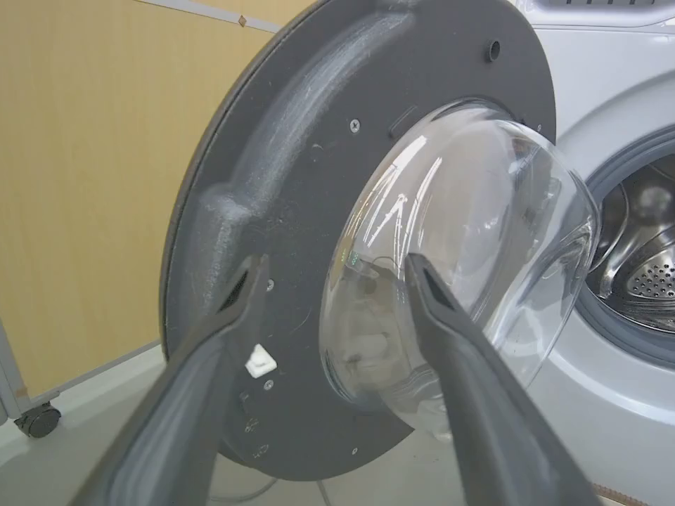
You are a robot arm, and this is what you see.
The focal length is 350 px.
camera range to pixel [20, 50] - 18.4 inches
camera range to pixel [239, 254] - 7.1 inches
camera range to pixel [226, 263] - 6.9 inches
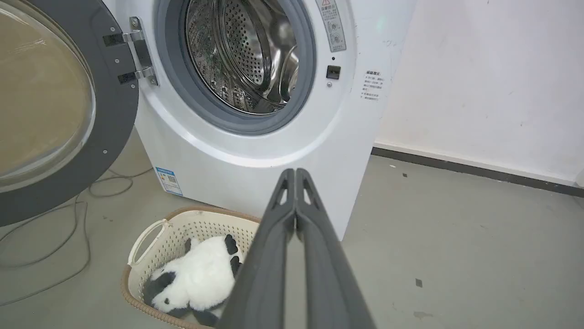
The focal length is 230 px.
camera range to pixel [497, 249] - 26.0 inches
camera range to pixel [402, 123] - 34.8 inches
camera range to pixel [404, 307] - 21.0 inches
